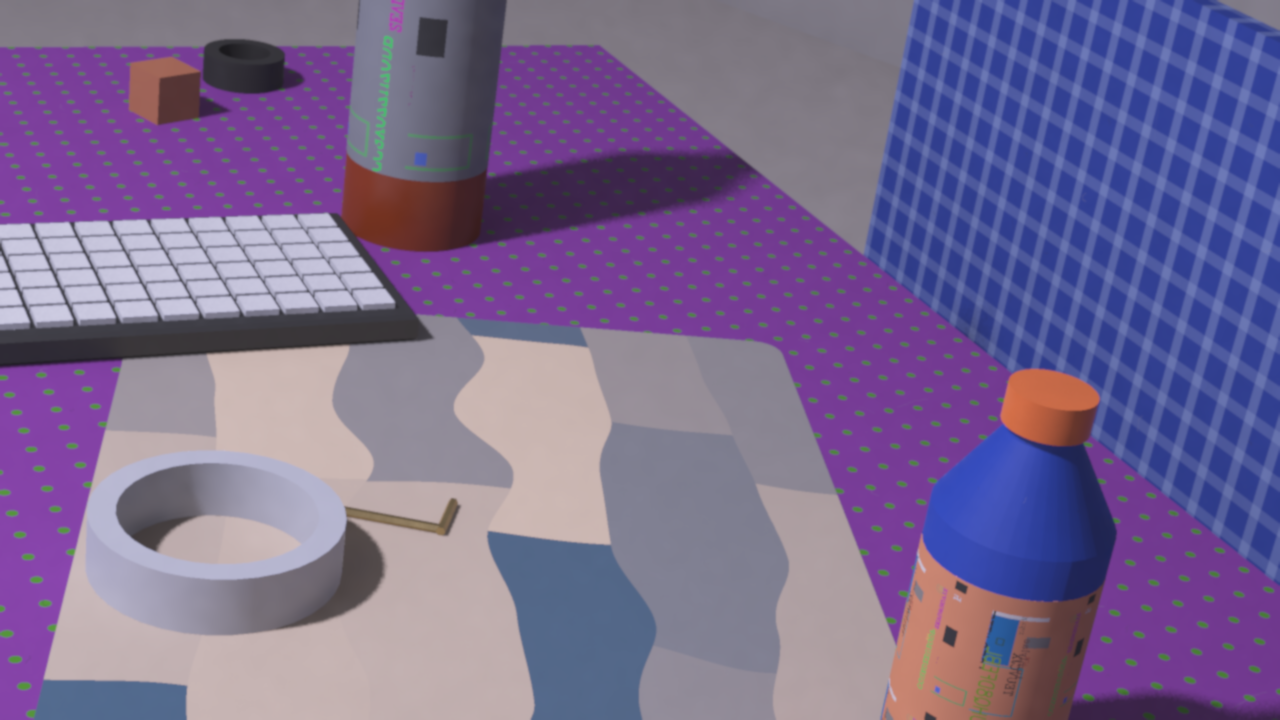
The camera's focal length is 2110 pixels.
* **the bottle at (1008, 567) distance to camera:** 68.8 cm.
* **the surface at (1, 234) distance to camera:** 102.2 cm.
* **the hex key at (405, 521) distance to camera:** 85.7 cm.
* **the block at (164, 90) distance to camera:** 122.7 cm.
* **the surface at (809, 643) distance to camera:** 82.2 cm.
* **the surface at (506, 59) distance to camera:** 143.9 cm.
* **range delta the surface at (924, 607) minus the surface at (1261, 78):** -56.6 cm.
